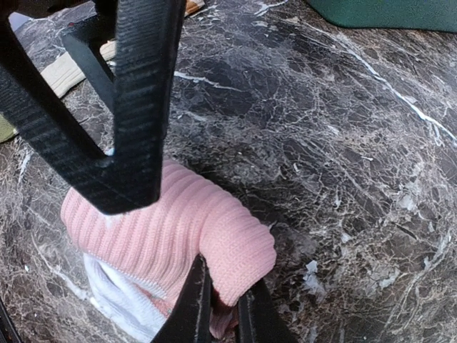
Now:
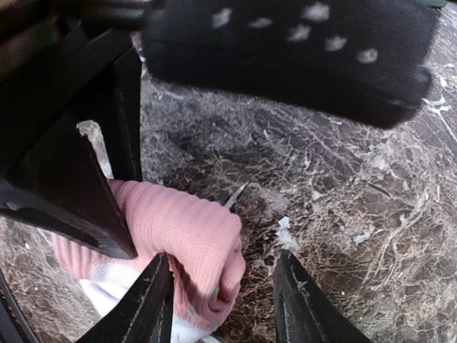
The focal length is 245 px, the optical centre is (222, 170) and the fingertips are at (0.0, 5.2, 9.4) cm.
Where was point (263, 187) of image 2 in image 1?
[291, 228]
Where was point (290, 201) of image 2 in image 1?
[320, 244]
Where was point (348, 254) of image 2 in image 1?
[373, 298]
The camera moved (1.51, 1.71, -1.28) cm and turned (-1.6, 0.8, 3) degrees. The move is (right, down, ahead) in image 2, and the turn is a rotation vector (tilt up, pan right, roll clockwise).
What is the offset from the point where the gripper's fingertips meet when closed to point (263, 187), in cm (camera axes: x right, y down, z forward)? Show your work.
In image 1: (291, 228)
Lens distortion: small
With the camera's turn undone = (291, 228) rotated by (1.6, -0.8, -3) degrees = (290, 217)
Shift in y = 217 - 187 = 30 px
Pixels from centre = 217 - 170 = 47 px
Depth = (focal length × move down - pixels from centre × move ahead) / shift = (245 × 1.71 - 47 × (-1.28)) / 30 = (418.95 - (-60.16)) / 30 = 479.11 / 30 = 16.0 cm
Right of the camera = (x - centre x) × depth / focal length = (263 - 222) × 16.0 / 245 = 2.7 cm
Down from the camera = (y - centre y) × depth / focal length = (187 - 170) × 16.0 / 245 = 1.1 cm
Offset = (right, down, depth) - fingertips = (2.7, 1.1, 16.0) - (0.0, 5.2, 9.4) = (2.7, -4.1, 6.6) cm
Between the fingers? no
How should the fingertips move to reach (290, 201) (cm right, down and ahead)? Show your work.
In image 1: (320, 244)
Lens distortion: too large to triangulate
Depth by eye ≈ 14.4 cm
Right of the camera ≈ 4.2 cm
Down from the camera ≈ 1.9 cm
Offset = (right, down, depth) - fingertips = (4.2, 1.9, 14.4) - (0.0, 5.2, 9.4) = (4.2, -3.3, 5.0) cm
Between the fingers? no
